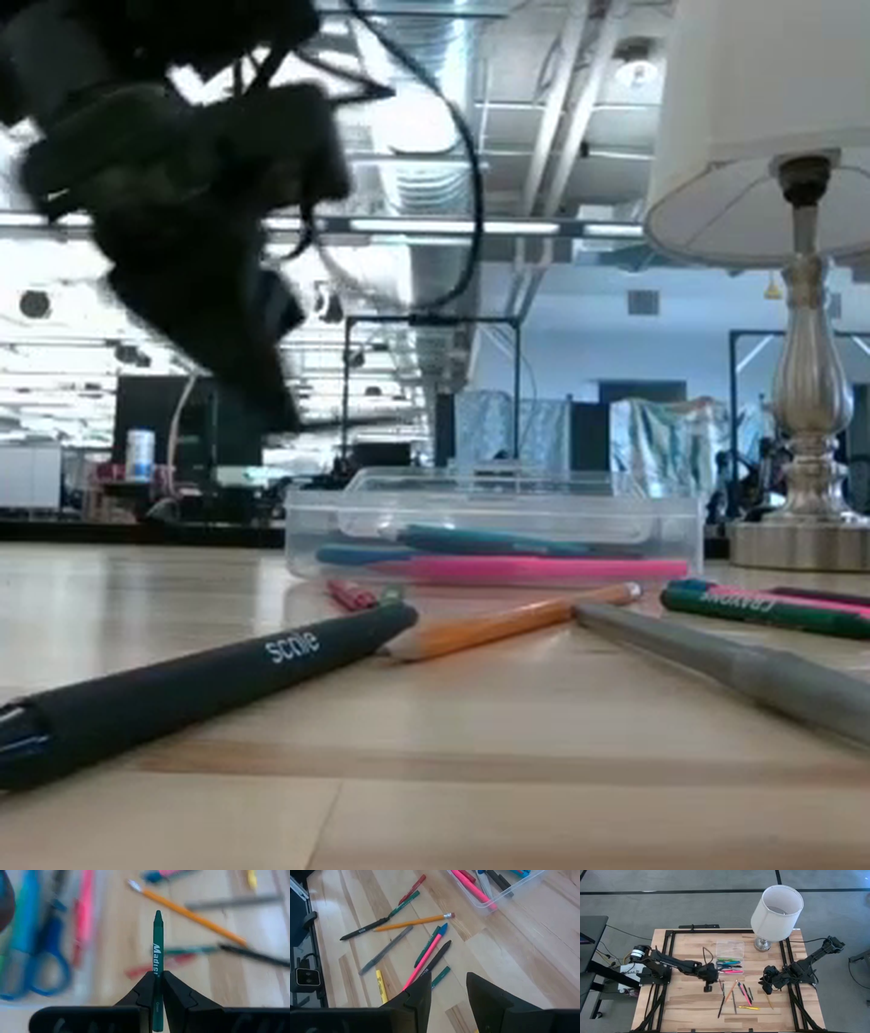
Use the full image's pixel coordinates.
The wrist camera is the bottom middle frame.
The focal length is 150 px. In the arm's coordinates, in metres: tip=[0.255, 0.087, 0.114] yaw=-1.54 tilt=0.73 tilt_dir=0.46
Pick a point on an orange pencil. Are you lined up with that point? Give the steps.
Orange pencil: at (414, 921)
Spot straight below the gripper: (472, 987)
Error right in the picture ≈ -0.103 m
Error up in the picture ≈ 0.130 m
Picture right, in the arm's axes = (cos(yaw), sin(yaw)) = (cos(-1.54), sin(-1.54)) = (0.031, -1.000)
Picture up, in the arm's axes = (-sin(yaw), cos(yaw)) = (1.000, 0.031)
Move = error right · picture right + error up · picture up = -0.103 · (0.031, -1.000) + 0.130 · (1.000, 0.031) = (0.127, 0.107) m
Target = tip + move = (0.255, 0.087) + (0.127, 0.107) = (0.382, 0.194) m
Distance to move = √(0.127² + 0.107²) = 0.166 m
Lined up (within 0.02 m)? 0.166 ≥ 0.02, so no
